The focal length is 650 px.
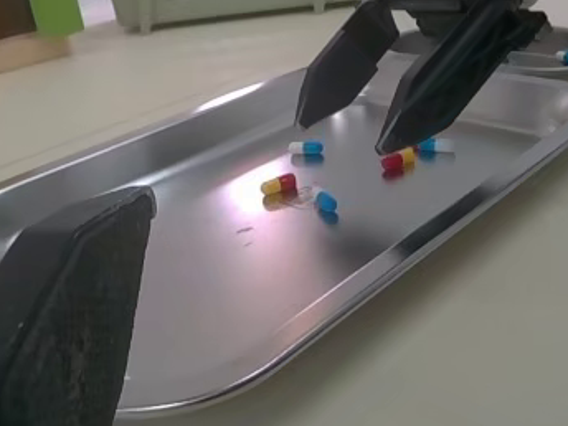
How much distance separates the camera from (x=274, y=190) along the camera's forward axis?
34.9cm

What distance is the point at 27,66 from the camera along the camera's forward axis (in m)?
0.726

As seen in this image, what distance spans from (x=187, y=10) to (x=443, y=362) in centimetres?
66.3

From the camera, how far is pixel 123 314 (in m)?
0.091

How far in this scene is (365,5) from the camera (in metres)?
0.312

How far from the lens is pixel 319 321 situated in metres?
0.217

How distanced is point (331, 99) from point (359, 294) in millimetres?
123

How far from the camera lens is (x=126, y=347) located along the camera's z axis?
94 millimetres

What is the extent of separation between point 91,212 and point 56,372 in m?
0.024

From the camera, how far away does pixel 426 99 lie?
0.264 meters

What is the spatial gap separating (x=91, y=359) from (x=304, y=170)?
0.965 feet

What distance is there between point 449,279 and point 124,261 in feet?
0.604

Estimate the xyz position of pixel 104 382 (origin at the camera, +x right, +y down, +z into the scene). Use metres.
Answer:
(-0.022, 0.021, 0.083)

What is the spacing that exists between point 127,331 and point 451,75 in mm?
208

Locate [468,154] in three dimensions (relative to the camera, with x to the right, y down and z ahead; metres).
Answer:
(0.102, -0.032, 0.352)

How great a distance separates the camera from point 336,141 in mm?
396

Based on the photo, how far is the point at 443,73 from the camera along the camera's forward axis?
264 mm

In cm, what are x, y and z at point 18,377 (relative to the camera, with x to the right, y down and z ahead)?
(-2.4, 1.5, 6.2)
